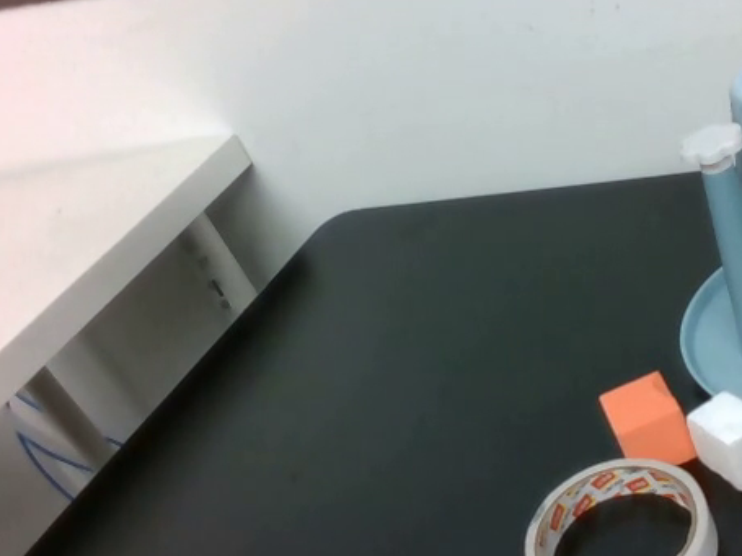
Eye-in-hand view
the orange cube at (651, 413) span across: 0.035 metres
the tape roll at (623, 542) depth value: 0.462 metres
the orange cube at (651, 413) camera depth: 0.480 metres
